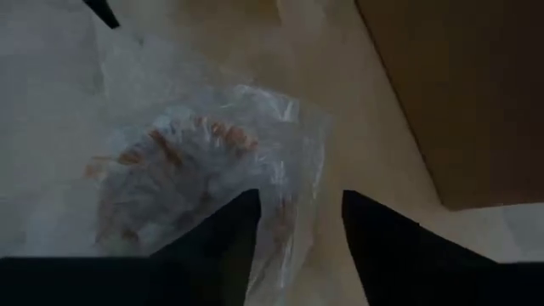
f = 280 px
Query: Which object has the greater depth, point (460, 176) or point (331, 108)?
Result: point (331, 108)
Query: Please tell me the depth of point (235, 291) as seen from the camera. Give it in cm.
Result: 6.7
Query: Less than 28 cm between the lens and point (309, 211)?
Result: Yes.
Query: Tell me the distance from the viewpoint to point (410, 60). Give it in cm.
Result: 22.2
Query: Not the pixel distance, the real one: how far is point (30, 168) from point (309, 211), in cm?
Result: 22.6
Query: So how far away from us is point (369, 48) in this picture, in cm?
Result: 28.0
